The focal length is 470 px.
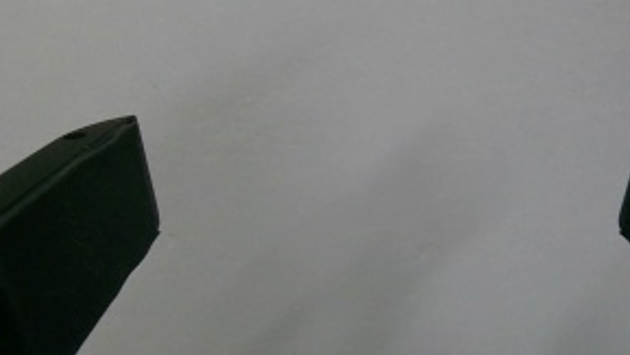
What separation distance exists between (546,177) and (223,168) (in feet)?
0.42

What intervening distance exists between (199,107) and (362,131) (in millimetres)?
69

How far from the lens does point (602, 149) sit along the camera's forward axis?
187mm

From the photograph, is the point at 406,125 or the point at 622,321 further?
the point at 406,125

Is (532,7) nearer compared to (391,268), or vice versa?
(391,268)

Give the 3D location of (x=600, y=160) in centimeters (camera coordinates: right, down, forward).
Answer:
(11.9, -0.7, 18.5)

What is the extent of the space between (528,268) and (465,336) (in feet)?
0.12

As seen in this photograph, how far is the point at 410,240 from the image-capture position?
0.18m

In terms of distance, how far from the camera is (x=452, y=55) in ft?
0.69

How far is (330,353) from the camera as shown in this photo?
0.16m

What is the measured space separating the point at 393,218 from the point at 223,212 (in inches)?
2.55

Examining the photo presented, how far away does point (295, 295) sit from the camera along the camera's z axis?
6.70 inches

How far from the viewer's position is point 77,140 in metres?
0.08

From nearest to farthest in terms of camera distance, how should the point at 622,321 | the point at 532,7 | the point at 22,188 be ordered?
the point at 22,188 < the point at 622,321 < the point at 532,7

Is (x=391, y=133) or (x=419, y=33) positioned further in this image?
(x=419, y=33)

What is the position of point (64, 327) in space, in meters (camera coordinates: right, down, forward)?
(-0.035, 0.021, 0.070)

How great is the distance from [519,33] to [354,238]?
0.13m

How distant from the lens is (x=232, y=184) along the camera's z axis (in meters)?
0.19

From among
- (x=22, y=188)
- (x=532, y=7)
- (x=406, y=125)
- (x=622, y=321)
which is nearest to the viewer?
(x=22, y=188)

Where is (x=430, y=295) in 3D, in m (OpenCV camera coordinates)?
(0.042, 0.042, 0.167)

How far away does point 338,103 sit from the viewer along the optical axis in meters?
0.20

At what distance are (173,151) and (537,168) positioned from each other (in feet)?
0.48

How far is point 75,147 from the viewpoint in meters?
0.08
